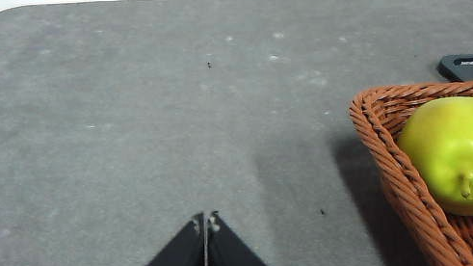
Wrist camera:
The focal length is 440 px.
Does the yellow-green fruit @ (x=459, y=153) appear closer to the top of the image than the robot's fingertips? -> Yes.
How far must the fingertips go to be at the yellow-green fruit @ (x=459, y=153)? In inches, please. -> From the fingertips, the distance to the yellow-green fruit @ (x=459, y=153) comes to 7 in.
